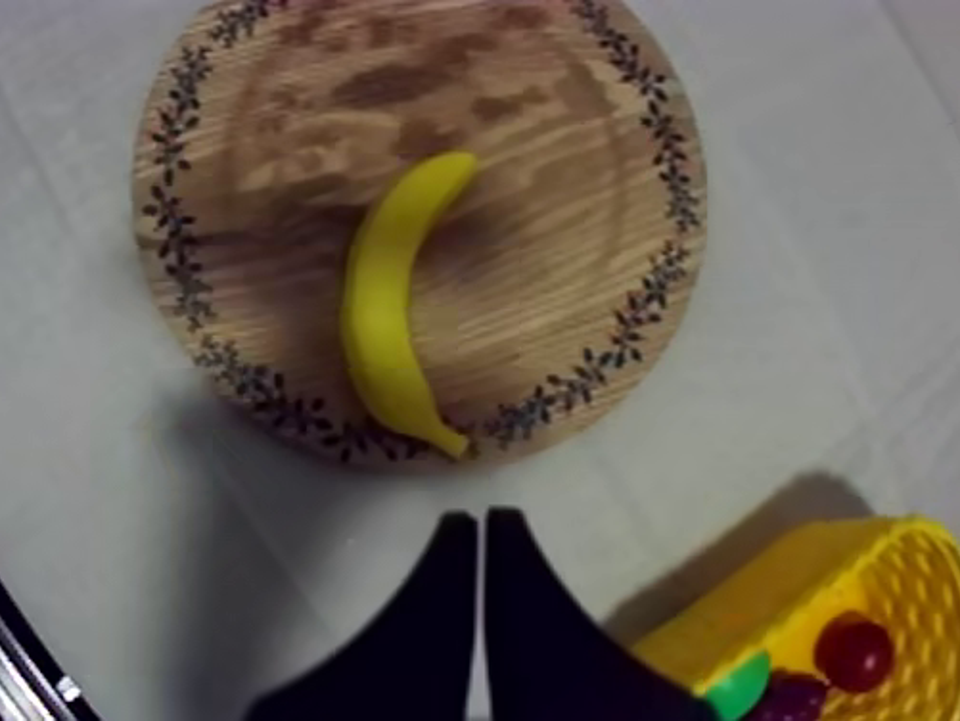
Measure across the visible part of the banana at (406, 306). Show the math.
True size ≈ 12.3 cm
Opposite edges: (403, 434), (410, 170)
Size in the image = √((410 − 403)² + (434 − 170)²) = 264 px
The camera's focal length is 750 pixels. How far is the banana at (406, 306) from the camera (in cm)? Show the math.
Distance = focal length × true size / size in the image = 750 × 12.3 / 264 = 34.9 cm
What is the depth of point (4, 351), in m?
0.32
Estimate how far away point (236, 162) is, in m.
0.35
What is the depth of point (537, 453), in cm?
38.3
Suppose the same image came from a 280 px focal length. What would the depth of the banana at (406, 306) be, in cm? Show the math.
Distance = focal length × true size / size in the image = 280 × 12.3 / 264 = 13.0 cm
